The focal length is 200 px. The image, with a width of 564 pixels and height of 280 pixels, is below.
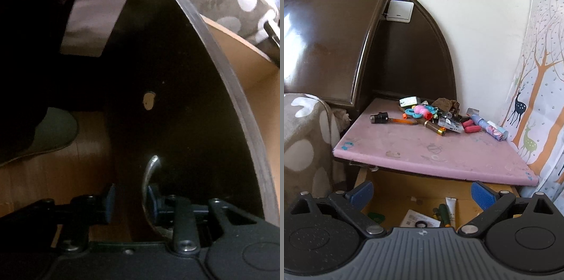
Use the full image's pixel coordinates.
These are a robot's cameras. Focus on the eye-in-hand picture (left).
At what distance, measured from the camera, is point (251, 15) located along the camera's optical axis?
0.319 m

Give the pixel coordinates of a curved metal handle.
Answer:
(146,180)

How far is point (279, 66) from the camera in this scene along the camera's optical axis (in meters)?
0.264

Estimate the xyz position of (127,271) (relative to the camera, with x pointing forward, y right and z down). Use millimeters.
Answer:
(45, -3, 35)

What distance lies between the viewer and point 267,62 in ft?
0.910

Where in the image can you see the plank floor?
(8, 182)

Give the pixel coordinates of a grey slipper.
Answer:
(55, 128)

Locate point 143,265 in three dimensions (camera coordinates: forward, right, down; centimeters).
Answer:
(4.7, 0.2, 3.5)

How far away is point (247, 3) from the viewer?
0.293 m

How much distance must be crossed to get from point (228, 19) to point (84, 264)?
0.442 m

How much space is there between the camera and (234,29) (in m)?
0.349

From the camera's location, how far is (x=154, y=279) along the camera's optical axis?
0.042m

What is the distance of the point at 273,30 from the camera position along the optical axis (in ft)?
0.818

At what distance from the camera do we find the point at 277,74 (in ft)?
0.936
